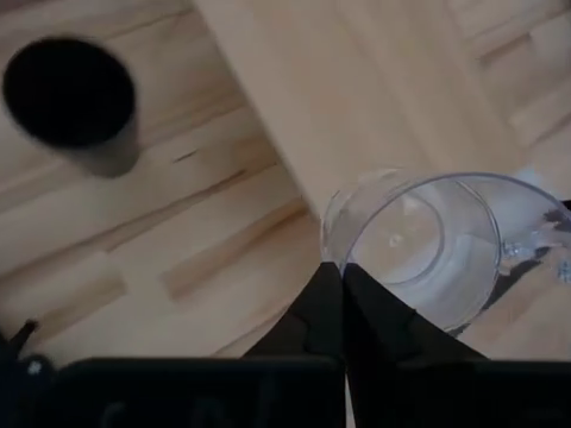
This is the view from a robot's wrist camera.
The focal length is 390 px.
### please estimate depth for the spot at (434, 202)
16.6 centimeters.

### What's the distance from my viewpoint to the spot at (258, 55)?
26.5 centimeters.

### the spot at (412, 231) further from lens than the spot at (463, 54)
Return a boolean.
False

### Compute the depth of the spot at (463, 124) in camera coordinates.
30.8 centimeters.

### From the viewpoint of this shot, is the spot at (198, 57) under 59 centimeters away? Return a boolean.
True

